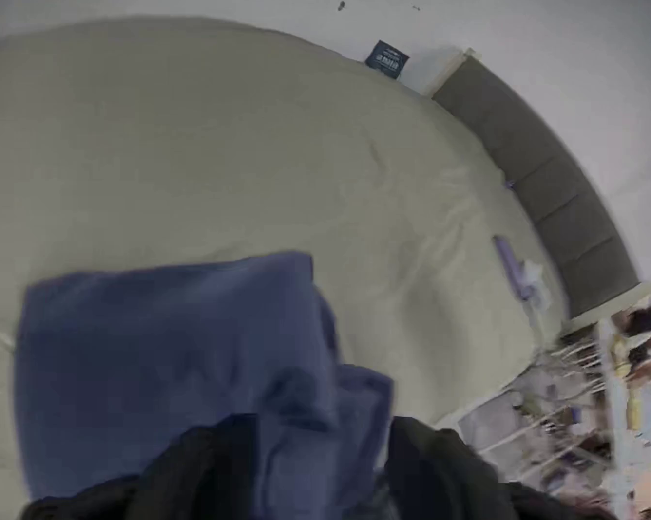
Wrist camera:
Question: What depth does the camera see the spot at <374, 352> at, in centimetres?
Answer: 25.6 centimetres from the camera.

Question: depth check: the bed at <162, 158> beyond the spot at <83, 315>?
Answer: Yes.

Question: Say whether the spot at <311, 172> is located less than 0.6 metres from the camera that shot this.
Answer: Yes.

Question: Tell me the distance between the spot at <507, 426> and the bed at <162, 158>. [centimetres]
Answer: About 168.5 centimetres apart.

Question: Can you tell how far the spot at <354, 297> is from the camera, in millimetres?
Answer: It's roughly 274 millimetres from the lens.

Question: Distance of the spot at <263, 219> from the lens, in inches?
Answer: 10.4 inches, roughly.

